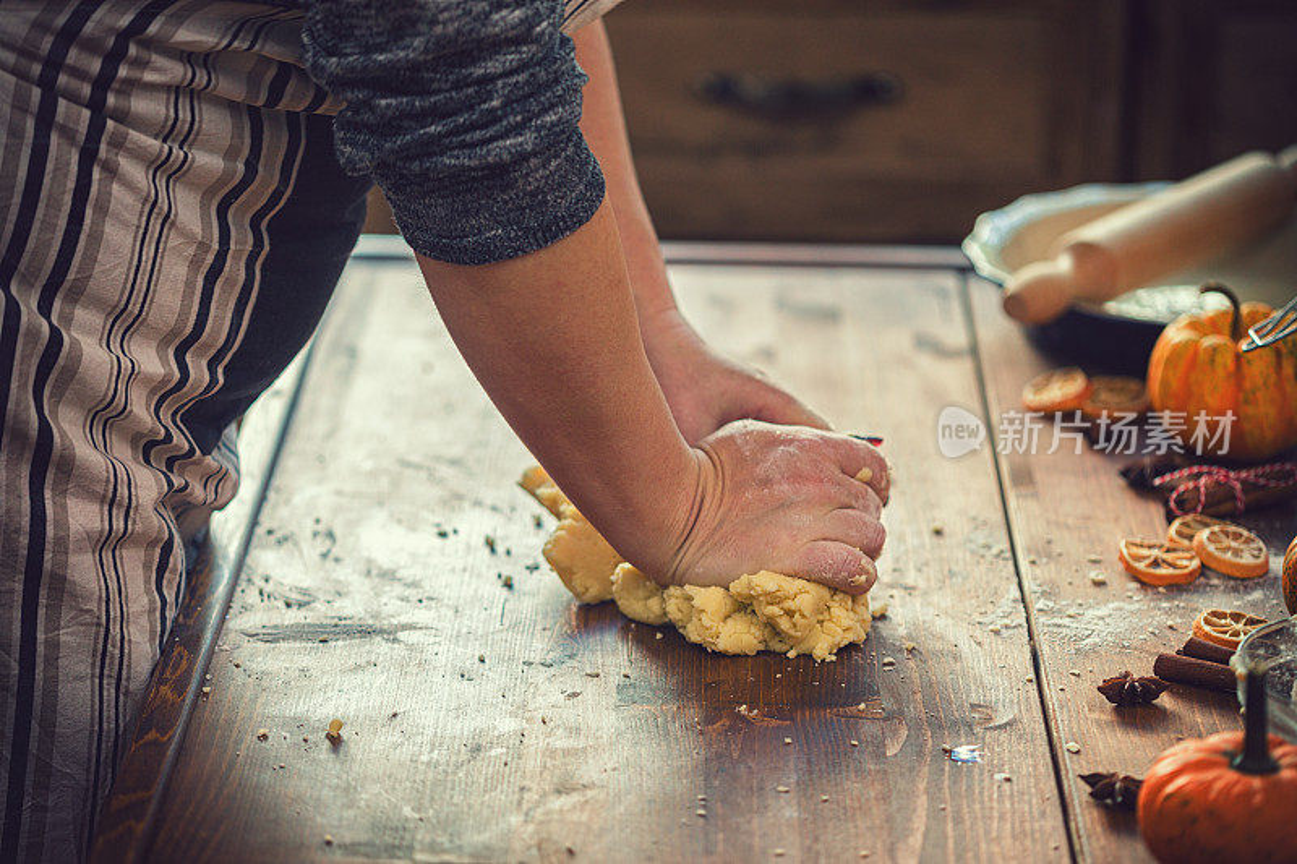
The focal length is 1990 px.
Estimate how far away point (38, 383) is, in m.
1.069
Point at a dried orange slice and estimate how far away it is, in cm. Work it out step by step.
Position in the image: (1160, 563)
Opposite edges: (1119, 553), (1202, 571)
Apparent size = √((1202 − 1119)² + (571 − 553)²) = 85 px
Actual size ≈ 5.3 cm
Depth = focal length × actual size / apparent size = 1990 × 5.3 / 85 = 124.1 cm
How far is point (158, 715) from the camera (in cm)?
111.9
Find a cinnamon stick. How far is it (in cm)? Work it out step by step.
Position in the image: (1194, 673)
Opposite edges: (1153, 662), (1236, 684)
Apparent size = √((1236 − 1153)² + (684 − 662)²) = 86 px
Actual size ≈ 4.8 cm
Depth = focal length × actual size / apparent size = 1990 × 4.8 / 86 = 111.1 cm
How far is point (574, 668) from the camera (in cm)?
115.9
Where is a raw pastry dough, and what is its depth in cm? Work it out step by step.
Position in the image: (694, 605)
Opposite edges: (545, 543), (863, 641)
Apparent size = √((863 − 545)² + (641 − 543)²) = 333 px
Actual size ≈ 19.5 cm
Depth = focal length × actual size / apparent size = 1990 × 19.5 / 333 = 116.5 cm
